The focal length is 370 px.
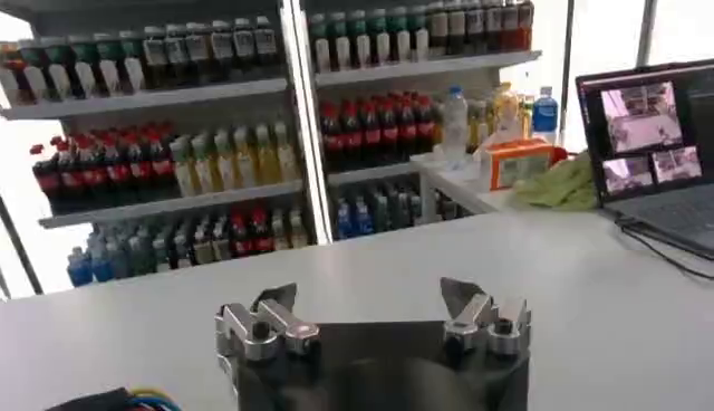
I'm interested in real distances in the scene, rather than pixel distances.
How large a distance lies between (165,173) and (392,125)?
82.0 centimetres

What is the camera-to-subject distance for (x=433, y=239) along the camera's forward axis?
62.9 centimetres

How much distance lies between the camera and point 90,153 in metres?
1.220

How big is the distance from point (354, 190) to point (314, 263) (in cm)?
102.6

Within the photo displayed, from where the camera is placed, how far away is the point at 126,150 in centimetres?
124.8

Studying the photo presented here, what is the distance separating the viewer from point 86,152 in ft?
3.993

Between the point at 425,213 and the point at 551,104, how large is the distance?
0.518 metres

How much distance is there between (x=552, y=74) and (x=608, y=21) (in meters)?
0.583

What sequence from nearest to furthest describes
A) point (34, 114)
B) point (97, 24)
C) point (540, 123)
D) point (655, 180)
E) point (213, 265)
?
point (213, 265) → point (655, 180) → point (540, 123) → point (34, 114) → point (97, 24)

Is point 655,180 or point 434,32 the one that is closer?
point 655,180

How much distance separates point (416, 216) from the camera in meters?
1.473

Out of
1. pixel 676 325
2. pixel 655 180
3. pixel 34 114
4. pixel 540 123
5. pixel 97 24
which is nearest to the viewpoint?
pixel 676 325

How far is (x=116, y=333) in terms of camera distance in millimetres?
461

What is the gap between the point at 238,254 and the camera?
1394mm

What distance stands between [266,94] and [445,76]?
812 mm

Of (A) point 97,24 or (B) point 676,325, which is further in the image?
(A) point 97,24

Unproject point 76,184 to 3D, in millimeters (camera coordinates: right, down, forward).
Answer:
(-952, -92, 1220)

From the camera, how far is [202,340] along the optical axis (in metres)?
0.432

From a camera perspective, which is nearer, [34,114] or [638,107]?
[638,107]

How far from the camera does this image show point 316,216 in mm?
1298

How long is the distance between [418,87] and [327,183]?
2.307 feet

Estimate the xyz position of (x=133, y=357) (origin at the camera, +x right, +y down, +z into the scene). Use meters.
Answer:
(-0.259, 0.165, 0.415)

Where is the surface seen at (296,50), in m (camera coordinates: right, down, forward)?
(-0.198, -0.490, 1.119)
